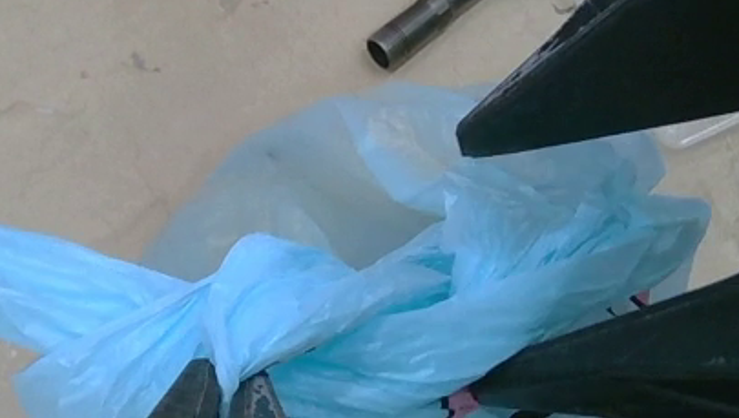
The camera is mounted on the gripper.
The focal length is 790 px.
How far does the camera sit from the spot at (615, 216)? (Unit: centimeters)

Roughly 20.0 centimeters.

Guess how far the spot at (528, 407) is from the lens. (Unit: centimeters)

Roughly 17.8 centimeters.

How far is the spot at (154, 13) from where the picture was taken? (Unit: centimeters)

Roughly 40.5 centimeters.

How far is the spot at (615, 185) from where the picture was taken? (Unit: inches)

Roughly 8.1 inches.

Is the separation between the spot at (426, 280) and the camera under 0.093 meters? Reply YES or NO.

NO.

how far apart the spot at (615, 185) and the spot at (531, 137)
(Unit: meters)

Roughly 0.024 meters.

